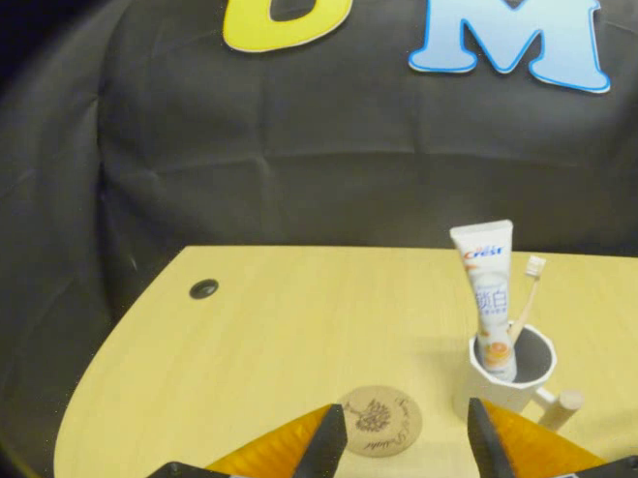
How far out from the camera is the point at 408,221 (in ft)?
2.004

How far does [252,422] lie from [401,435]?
156 mm

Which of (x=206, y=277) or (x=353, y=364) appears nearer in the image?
(x=353, y=364)

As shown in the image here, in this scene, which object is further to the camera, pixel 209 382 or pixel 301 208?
pixel 301 208

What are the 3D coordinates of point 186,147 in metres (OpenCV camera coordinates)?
(-0.320, -0.244, 0.654)

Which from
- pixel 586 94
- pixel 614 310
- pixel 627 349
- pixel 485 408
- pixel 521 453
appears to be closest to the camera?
pixel 521 453

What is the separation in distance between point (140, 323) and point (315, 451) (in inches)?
18.25

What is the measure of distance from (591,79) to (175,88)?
81.7 cm

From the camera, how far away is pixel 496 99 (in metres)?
0.430

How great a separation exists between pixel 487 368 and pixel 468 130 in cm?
47.7

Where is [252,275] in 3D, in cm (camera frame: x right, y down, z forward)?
(-11.8, 6.8, 53.0)

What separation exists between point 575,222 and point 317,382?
60.3cm

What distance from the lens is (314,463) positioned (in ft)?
0.268

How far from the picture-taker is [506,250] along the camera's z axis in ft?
0.543

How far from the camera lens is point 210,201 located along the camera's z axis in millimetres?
715

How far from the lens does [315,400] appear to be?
289mm

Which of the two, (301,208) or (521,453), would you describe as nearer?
(521,453)

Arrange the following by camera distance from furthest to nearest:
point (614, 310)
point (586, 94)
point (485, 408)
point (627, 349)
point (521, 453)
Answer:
point (586, 94)
point (614, 310)
point (627, 349)
point (485, 408)
point (521, 453)

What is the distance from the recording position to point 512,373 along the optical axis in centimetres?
17.2

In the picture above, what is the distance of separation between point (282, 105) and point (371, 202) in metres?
0.288

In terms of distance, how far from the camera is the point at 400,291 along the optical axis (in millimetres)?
440

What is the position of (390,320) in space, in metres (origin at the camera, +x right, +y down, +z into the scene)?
(0.092, 0.123, 0.387)

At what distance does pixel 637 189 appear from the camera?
0.373 meters
